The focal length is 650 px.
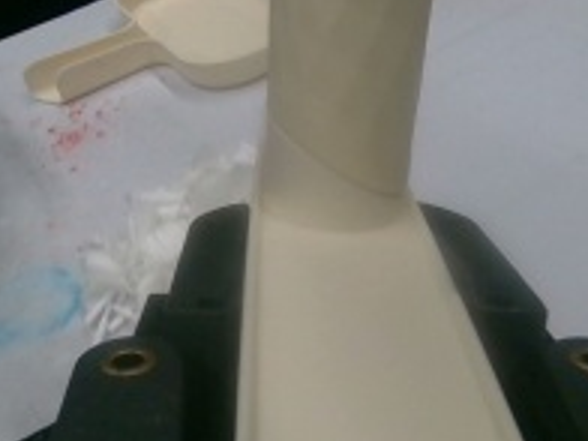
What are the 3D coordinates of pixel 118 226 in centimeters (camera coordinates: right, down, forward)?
(-8.6, 0.3, 31.6)

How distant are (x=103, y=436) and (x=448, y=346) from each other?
0.041 m

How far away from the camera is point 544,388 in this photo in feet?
0.235

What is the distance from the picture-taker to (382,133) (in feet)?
0.304

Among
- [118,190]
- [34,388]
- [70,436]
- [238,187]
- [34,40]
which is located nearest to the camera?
[70,436]

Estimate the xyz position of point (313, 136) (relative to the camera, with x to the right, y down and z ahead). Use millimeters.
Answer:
(3, -12, 93)

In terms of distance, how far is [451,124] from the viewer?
0.336 m

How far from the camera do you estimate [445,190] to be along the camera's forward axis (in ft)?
0.982

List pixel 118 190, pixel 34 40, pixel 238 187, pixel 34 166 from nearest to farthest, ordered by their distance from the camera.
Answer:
pixel 238 187, pixel 118 190, pixel 34 166, pixel 34 40

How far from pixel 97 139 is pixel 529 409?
0.340 metres

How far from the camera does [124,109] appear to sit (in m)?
0.397

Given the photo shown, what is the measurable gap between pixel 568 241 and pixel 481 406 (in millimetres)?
217

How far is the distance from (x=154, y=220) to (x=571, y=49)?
248 mm

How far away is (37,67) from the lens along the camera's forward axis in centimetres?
41.7

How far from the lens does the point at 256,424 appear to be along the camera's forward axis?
0.226ft

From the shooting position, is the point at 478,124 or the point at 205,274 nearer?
the point at 205,274

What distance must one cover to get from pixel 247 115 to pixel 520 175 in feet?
0.501

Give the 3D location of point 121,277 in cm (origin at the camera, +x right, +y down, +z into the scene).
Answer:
(-7.6, 2.5, 28.5)

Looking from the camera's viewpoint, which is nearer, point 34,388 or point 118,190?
point 34,388

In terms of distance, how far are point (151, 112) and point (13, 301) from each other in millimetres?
149

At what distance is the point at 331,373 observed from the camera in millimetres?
75

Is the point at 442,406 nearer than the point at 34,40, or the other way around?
the point at 442,406

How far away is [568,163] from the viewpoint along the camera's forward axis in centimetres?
30.1
